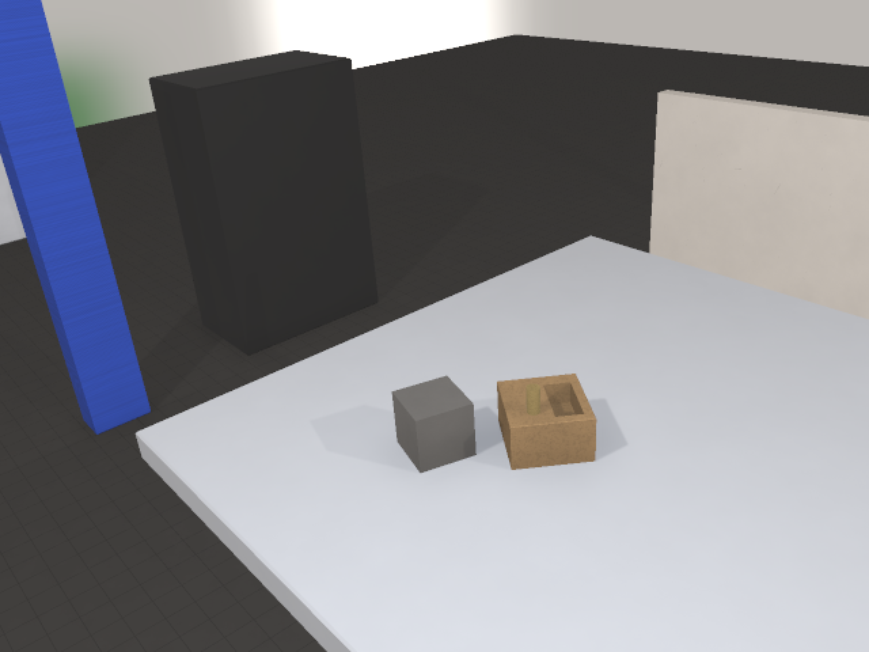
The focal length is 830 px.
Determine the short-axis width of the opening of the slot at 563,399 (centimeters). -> 2 cm
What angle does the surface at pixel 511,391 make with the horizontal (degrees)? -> 0°
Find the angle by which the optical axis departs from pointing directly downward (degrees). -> 63°
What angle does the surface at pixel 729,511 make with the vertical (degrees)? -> 90°
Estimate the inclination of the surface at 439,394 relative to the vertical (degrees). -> 90°
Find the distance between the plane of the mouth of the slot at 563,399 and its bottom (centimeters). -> 2 cm
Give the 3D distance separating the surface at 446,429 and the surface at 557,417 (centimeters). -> 9 cm
